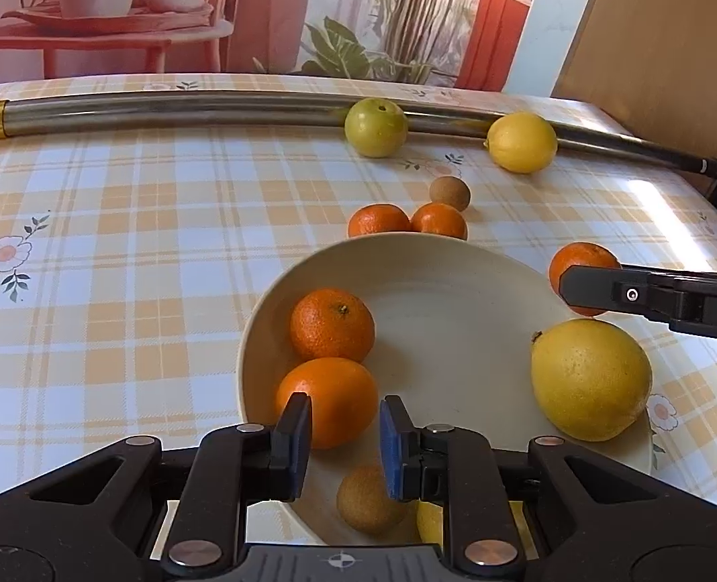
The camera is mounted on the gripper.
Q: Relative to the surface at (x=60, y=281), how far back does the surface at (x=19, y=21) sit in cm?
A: About 32.8 centimeters.
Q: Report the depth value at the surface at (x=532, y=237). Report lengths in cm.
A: About 35.5 centimeters.
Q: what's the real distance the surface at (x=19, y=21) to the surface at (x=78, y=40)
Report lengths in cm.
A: About 10.9 centimeters.
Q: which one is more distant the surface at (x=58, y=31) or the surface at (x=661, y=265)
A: The surface at (x=58, y=31).
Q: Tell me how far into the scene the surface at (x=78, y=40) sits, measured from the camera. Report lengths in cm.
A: About 62.1 centimeters.
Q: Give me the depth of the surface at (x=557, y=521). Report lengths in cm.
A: About 7.4 centimeters.
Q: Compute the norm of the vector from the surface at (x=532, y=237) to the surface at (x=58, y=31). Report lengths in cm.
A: About 73.1 centimeters.
